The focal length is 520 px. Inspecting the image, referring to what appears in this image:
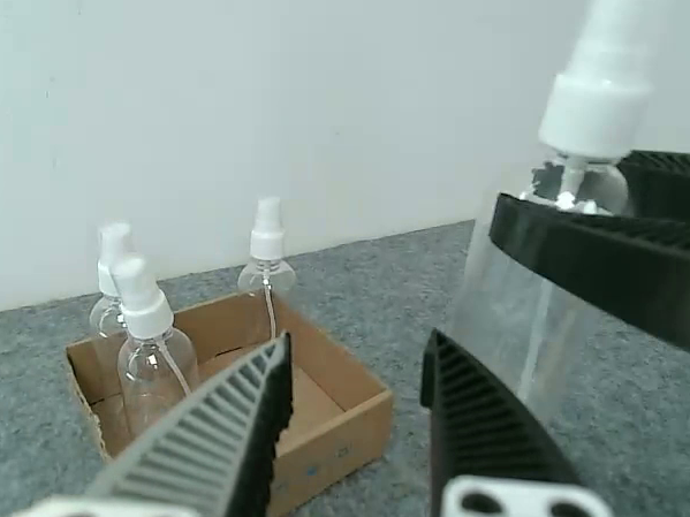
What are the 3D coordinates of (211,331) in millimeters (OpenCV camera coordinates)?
(-119, 65, 463)

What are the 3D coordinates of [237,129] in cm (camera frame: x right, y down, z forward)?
(-11.9, -14.4, 58.0)

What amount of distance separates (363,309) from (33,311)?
344 millimetres

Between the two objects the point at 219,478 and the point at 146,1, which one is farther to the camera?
the point at 146,1

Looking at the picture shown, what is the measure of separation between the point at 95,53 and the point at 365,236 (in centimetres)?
39.7

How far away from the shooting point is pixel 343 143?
651 millimetres

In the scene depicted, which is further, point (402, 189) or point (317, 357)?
point (402, 189)

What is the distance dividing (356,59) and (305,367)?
1.181 feet

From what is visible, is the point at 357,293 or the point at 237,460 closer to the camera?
the point at 237,460

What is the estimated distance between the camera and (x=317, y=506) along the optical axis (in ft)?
1.172

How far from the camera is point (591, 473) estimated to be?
40.9 centimetres

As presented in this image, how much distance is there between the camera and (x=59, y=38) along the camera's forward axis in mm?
464

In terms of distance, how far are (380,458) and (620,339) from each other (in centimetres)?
32.4

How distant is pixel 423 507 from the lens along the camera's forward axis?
14.12 inches

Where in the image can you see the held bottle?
(540, 289)

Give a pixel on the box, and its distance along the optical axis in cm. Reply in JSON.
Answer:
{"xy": [345, 422], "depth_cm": 34.4}

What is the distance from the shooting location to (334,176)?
0.669 metres

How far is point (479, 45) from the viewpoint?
674 millimetres

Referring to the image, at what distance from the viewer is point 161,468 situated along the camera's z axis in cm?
8.4
